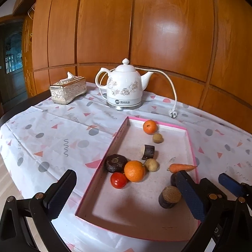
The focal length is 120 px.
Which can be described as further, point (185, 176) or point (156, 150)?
point (156, 150)

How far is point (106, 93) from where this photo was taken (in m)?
0.570

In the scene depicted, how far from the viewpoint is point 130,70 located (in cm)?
41.9

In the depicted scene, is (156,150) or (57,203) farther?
(156,150)

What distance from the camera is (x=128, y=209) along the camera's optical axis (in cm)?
16.2

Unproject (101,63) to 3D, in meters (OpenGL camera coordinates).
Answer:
(-0.141, 0.363, -0.602)

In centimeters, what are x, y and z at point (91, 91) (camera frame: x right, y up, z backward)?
(-19.2, 19.3, -62.4)

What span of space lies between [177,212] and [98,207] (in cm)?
13.7

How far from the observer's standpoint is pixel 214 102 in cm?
44.1

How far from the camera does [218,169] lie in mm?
235

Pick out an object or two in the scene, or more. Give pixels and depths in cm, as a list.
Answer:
- tomato [118,180]: 18.7 cm
- silver tissue box [68,90]: 48.8 cm
- white floral kettle [124,87]: 41.9 cm
- pink-rimmed tray [117,136]: 28.7 cm

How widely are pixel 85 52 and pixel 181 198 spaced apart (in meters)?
0.801

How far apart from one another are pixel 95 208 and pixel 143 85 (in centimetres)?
43.7

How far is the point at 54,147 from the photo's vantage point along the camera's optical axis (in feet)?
0.887

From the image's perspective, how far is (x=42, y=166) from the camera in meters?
0.214

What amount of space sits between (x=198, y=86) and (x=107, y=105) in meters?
0.419

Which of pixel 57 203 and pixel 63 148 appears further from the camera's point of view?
pixel 63 148

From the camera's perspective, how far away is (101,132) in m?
0.334
